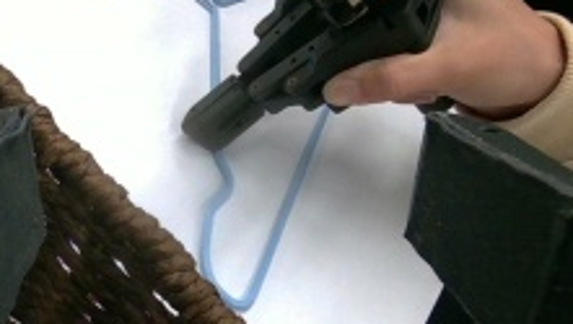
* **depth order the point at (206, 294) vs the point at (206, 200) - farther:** the point at (206, 200)
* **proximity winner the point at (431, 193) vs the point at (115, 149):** the point at (431, 193)
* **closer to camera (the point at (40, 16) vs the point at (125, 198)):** the point at (125, 198)
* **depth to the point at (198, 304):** 12 centimeters
